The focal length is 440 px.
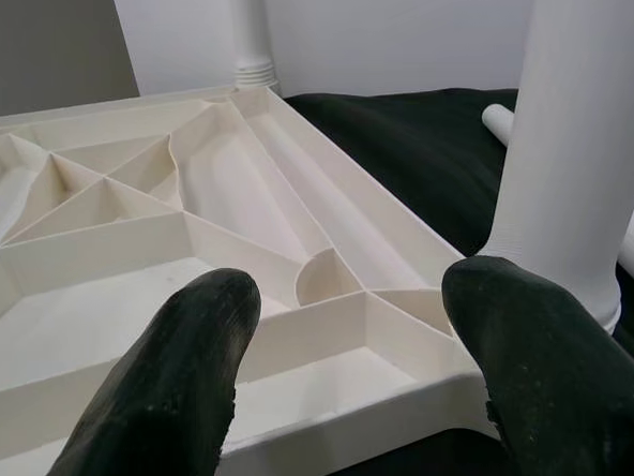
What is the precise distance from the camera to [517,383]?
0.233ft

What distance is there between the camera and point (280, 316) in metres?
0.17

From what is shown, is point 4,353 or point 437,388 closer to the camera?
point 437,388

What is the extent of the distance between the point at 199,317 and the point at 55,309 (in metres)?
0.20

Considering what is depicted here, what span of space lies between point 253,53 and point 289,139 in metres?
0.17

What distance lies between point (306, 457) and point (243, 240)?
11.8cm

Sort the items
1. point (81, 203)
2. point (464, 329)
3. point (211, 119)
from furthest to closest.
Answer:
point (211, 119) → point (81, 203) → point (464, 329)

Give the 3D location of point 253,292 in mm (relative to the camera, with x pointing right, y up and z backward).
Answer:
(-14, -12, -98)

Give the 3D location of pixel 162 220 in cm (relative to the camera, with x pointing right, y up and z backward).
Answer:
(-8.9, 1.0, -25.0)

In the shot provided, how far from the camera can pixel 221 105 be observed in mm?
482

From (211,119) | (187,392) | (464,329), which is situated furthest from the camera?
(211,119)

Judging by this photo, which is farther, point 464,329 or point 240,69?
point 240,69

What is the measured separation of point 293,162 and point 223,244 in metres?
0.17

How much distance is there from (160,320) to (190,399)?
1.7cm

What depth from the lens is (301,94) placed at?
1.885ft

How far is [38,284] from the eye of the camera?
9.33 inches

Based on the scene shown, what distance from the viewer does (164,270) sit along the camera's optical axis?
0.829ft

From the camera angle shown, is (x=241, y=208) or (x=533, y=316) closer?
(x=533, y=316)

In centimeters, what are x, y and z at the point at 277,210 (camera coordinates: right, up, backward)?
(-2.8, 1.9, -30.6)

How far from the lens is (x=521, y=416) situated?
0.07 meters

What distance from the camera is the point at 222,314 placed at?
0.08 meters

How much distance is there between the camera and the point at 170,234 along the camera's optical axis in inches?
10.00

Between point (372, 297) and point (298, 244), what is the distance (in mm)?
95
